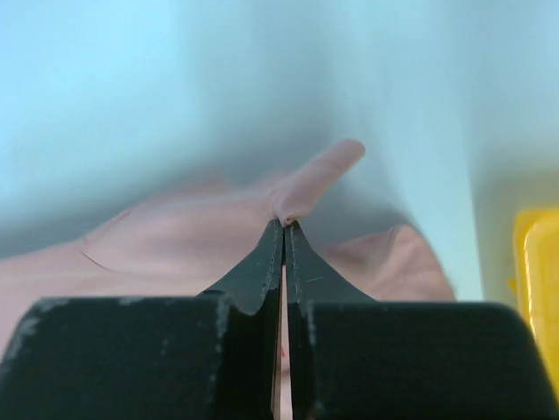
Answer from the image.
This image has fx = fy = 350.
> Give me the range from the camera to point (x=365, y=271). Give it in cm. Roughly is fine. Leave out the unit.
27
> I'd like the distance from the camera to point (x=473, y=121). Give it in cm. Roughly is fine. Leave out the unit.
26
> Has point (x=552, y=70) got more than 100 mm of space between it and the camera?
yes
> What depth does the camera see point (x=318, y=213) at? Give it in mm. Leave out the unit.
296
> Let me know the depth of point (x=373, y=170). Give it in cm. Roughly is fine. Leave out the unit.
29
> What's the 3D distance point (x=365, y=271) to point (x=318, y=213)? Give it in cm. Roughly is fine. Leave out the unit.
6
